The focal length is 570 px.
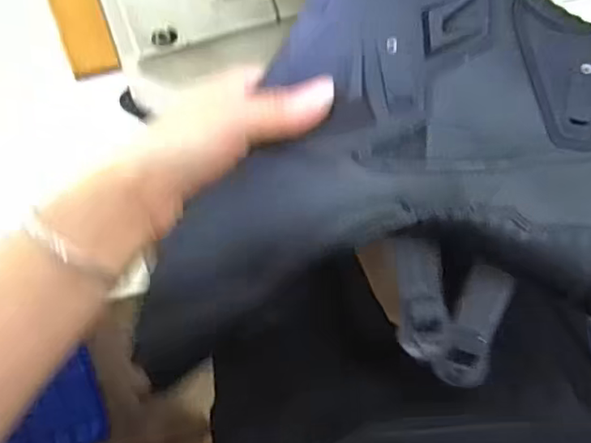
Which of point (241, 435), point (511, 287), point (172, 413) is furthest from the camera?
point (172, 413)

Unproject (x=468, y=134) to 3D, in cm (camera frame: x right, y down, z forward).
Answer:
(9.9, -4.9, 31.5)

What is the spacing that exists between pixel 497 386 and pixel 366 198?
24.7 cm

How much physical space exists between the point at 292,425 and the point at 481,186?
287 millimetres

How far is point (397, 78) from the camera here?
31.3 cm

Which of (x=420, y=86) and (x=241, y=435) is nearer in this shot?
(x=420, y=86)

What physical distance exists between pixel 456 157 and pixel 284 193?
99 mm

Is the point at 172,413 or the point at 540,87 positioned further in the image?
the point at 172,413

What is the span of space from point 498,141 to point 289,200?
0.401 ft

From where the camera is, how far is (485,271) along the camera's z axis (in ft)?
1.19

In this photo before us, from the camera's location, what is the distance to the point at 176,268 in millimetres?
318

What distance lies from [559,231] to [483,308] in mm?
83

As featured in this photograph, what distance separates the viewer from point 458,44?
1.029 feet

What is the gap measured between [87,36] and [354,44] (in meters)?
0.23

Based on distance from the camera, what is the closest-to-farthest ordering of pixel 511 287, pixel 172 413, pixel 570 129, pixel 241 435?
1. pixel 570 129
2. pixel 511 287
3. pixel 241 435
4. pixel 172 413

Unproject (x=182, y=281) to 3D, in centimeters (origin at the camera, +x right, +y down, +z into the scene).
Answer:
(-5.9, 3.3, 31.8)

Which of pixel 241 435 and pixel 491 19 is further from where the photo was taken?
pixel 241 435

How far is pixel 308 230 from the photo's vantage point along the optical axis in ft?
1.04

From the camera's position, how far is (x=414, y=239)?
1.172ft

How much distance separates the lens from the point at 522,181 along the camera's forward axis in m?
0.31

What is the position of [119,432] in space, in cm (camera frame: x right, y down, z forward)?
(-35.3, 43.5, 120.5)

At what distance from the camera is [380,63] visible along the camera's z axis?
312mm

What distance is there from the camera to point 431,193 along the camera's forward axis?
316 millimetres
